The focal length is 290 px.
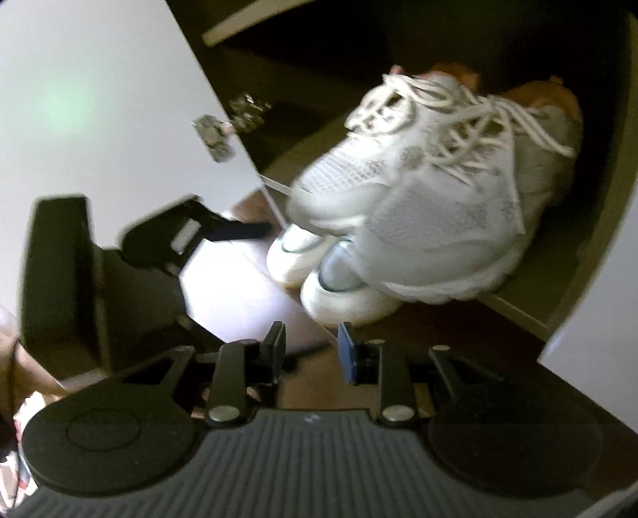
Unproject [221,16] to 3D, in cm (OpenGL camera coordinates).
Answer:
(-11.3, 30.4, -25.9)

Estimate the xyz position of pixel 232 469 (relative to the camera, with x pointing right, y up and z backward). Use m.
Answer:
(-0.014, -0.035, -0.040)

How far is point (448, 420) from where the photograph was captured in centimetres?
5.1

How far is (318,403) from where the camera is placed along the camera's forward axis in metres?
0.350

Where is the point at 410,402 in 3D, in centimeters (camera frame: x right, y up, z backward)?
(2.2, -3.2, -6.1)

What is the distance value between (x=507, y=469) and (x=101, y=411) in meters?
0.083

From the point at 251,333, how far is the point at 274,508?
440mm

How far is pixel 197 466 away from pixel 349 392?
340mm

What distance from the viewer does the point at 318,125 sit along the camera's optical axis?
1.337ft

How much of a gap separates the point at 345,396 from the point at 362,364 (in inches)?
11.12

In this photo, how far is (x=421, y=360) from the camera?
84mm

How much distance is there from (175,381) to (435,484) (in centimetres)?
6.4

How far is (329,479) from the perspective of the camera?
40 mm

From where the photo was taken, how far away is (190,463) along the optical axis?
40mm

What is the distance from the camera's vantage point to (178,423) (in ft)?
0.162

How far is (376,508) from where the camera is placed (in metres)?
0.034

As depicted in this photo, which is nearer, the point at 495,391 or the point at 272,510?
the point at 272,510

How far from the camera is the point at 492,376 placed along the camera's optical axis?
0.066 metres

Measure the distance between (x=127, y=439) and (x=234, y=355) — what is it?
4.6cm
